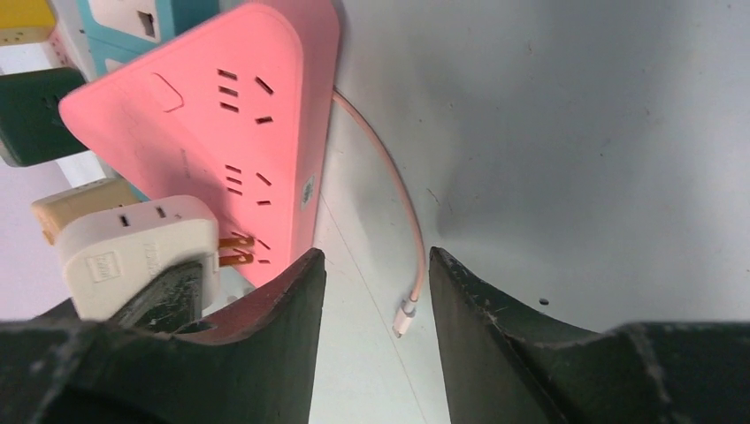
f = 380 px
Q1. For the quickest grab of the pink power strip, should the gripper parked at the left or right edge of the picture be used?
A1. Left

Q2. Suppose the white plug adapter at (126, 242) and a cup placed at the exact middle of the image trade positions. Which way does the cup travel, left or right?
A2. Left

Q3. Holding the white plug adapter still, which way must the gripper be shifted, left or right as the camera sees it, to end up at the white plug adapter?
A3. Left

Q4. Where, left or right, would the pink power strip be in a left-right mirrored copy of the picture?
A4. Right

